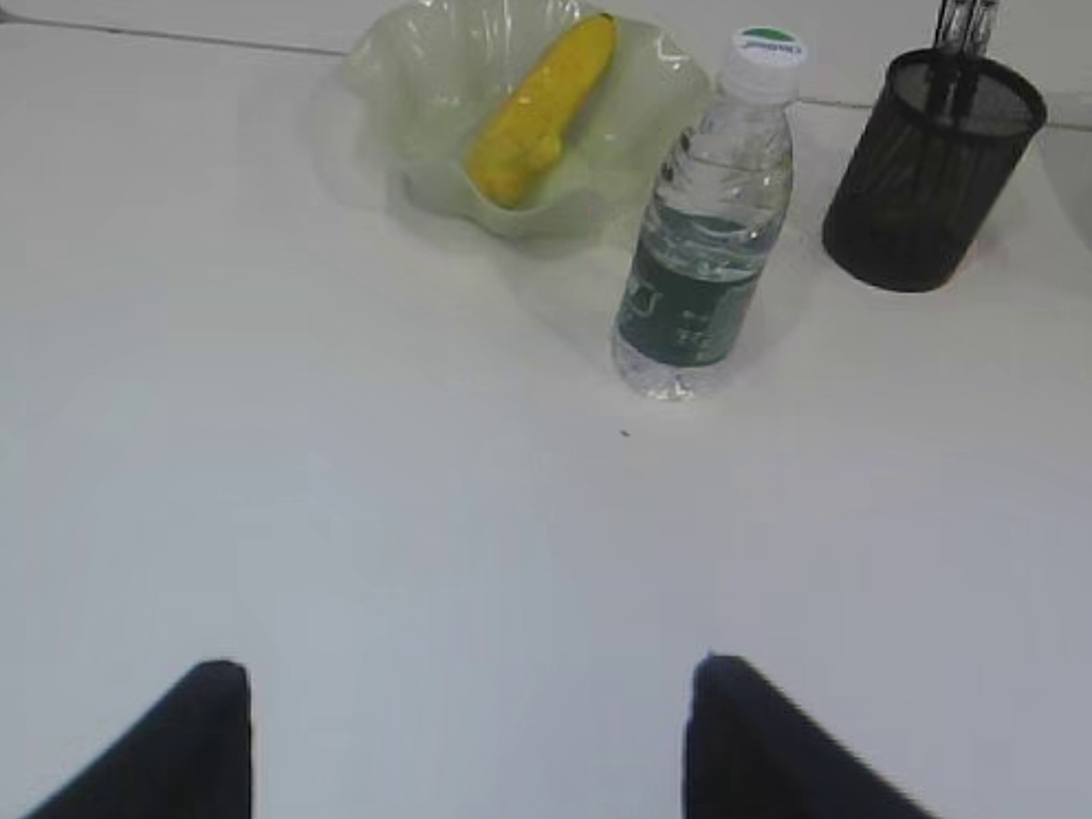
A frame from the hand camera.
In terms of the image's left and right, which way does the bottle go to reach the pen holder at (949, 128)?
right
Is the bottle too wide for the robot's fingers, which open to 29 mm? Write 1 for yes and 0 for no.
1
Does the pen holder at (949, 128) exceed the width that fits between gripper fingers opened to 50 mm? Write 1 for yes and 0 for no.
1
